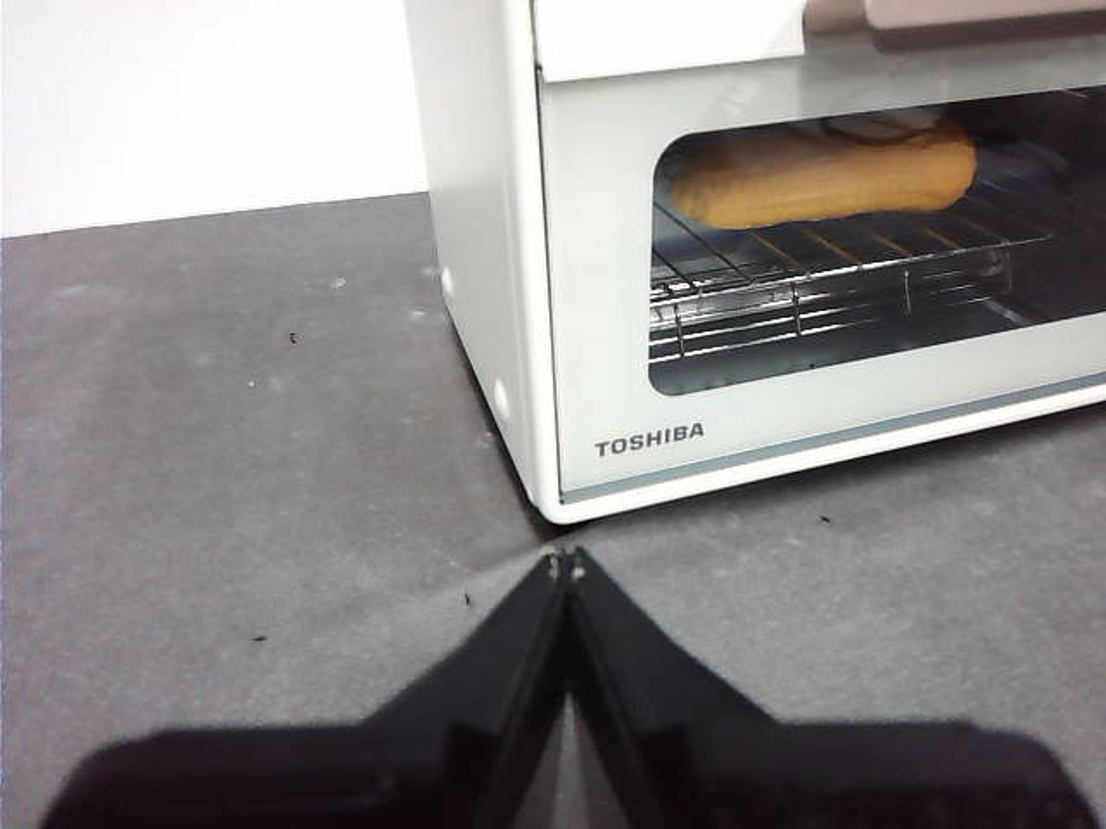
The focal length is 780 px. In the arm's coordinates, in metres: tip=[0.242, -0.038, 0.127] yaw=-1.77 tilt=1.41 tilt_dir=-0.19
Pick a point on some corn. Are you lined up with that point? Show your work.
Corn: pixel (823, 175)
Going straight down, the gripper lands: below the picture
Gap right in the picture ≈ 0.107 m
Gap up in the picture ≈ 0.247 m
Picture right, in the arm's axes = (cos(yaw), sin(yaw)) = (cos(-1.77), sin(-1.77)) = (-0.198, -0.980)
Picture up, in the arm's axes = (-sin(yaw), cos(yaw)) = (0.980, -0.198)
Move = gap right × picture right + gap up × picture up = 0.107 × (-0.198, -0.980) + 0.247 × (0.980, -0.198) = (0.221, -0.154) m
Goal = tip + move = (0.242, -0.038) + (0.221, -0.154) = (0.463, -0.192) m
Length of the move = √(0.221² + (-0.154)²) = 0.269 m
Lined up (within 0.02 m)? 0.269 ≥ 0.02, so no
